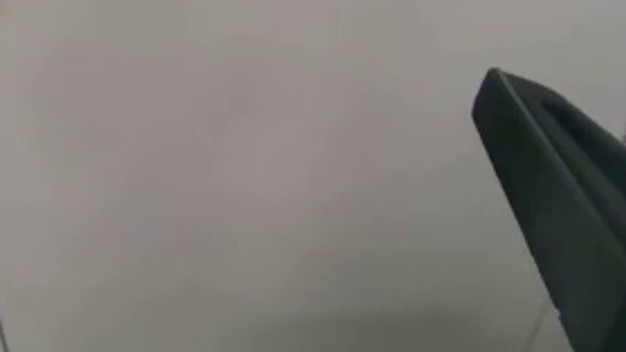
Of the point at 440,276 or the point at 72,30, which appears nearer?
the point at 72,30

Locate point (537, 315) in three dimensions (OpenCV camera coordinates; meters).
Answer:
(0.155, 0.099, 0.574)

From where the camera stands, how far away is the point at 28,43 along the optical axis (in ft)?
1.181

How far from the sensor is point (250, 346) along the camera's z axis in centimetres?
56.7

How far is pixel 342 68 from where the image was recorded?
40.1 centimetres

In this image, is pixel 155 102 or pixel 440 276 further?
pixel 440 276

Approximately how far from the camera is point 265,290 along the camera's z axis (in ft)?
1.718

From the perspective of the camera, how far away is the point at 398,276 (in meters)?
0.526

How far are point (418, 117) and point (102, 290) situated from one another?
0.247 meters

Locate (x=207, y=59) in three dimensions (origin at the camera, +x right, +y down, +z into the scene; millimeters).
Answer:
(-56, -62, 383)

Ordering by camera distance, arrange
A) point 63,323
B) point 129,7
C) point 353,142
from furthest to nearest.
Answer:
point 63,323 > point 353,142 > point 129,7

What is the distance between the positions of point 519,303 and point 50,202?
335mm

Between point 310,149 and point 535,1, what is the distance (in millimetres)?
140

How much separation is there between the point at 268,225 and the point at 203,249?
0.158 feet

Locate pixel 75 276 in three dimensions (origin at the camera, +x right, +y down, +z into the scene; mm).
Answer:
(-164, 71, 491)

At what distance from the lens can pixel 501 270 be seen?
0.533m

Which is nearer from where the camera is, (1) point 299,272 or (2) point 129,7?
(2) point 129,7

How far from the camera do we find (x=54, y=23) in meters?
0.354

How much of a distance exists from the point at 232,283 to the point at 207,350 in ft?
0.276

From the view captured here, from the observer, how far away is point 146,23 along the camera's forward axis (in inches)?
14.28

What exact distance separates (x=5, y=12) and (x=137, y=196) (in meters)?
0.146

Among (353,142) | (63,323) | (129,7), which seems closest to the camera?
(129,7)

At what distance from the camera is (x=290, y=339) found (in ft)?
1.860
